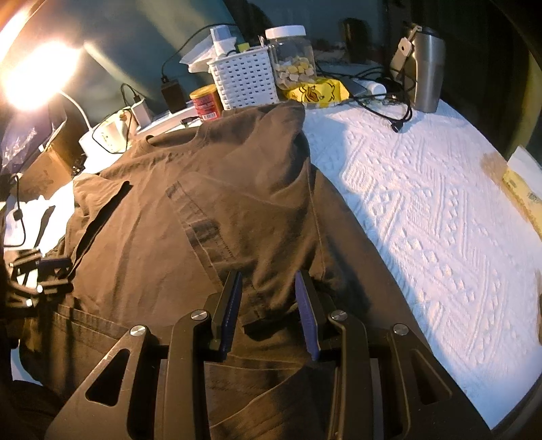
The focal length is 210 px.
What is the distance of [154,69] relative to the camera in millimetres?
295

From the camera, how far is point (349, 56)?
444mm

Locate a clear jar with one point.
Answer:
(293, 57)

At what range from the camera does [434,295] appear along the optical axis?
11.0 cm

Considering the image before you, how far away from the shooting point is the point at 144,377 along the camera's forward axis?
4.6 centimetres

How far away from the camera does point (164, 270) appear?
0.17m

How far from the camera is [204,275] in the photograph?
0.514 feet

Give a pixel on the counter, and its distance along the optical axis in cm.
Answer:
(440, 210), 14.8 cm

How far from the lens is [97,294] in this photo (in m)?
0.16

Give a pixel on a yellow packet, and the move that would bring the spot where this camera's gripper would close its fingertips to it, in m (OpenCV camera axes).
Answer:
[318, 90], offset (0.077, -0.240, 0.142)

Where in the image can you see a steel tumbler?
[424, 69]

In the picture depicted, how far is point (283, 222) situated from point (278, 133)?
11.1 centimetres

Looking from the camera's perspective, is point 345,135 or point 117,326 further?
point 345,135

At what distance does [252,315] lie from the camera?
0.13m

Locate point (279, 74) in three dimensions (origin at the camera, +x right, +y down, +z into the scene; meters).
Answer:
(0.018, -0.236, 0.275)

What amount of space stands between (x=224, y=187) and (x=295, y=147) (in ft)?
0.27

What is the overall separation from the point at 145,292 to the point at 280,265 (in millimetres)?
121

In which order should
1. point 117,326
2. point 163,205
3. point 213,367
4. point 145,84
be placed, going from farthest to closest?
point 145,84 → point 163,205 → point 117,326 → point 213,367

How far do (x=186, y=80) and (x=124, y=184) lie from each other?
9.89 inches

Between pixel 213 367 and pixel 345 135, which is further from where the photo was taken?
pixel 345 135

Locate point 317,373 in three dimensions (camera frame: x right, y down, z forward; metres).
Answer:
(0.030, 0.092, 0.099)
